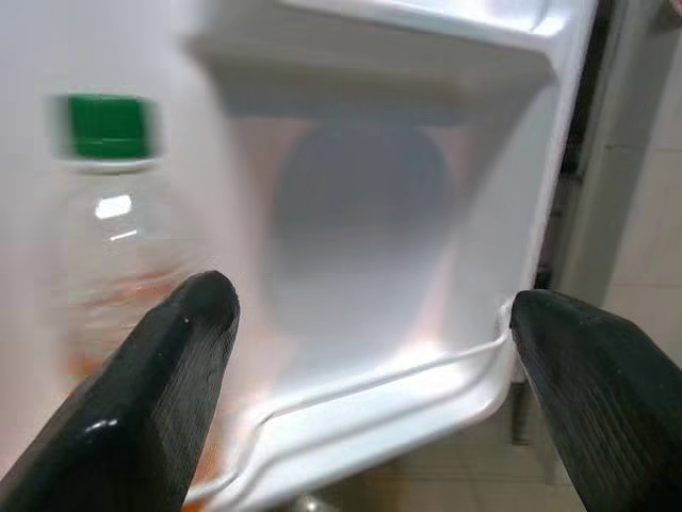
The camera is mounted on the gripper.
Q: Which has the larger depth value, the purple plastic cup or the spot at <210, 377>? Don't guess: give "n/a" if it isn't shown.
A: n/a
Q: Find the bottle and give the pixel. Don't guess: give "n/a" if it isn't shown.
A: <118, 257>
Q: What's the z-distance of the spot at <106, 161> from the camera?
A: 15 centimetres
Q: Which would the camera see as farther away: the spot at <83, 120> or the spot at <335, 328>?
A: the spot at <335, 328>
